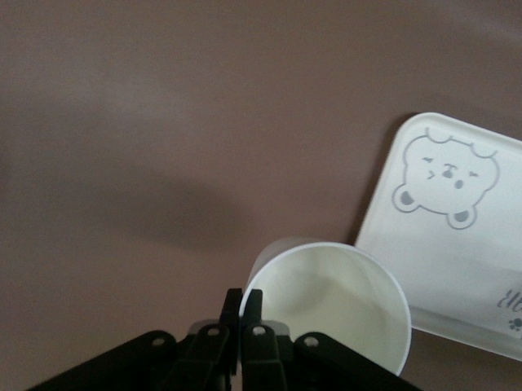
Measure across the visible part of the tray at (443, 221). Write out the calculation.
Real span ~ 22.1 cm
Opposite edges: (429, 331), (491, 131)
Span in the image = sqrt((491 - 429)**2 + (331 - 131)**2) = 209 px
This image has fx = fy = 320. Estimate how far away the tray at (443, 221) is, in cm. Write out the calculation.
Depth = focal length * real span / span in the image = 320 * 22.1 / 209 = 33.8 cm
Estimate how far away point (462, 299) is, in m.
0.35
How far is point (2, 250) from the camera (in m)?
0.35
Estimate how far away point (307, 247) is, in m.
0.15
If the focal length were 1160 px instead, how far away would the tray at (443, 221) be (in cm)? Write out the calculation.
Depth = focal length * real span / span in the image = 1160 * 22.1 / 209 = 122.7 cm
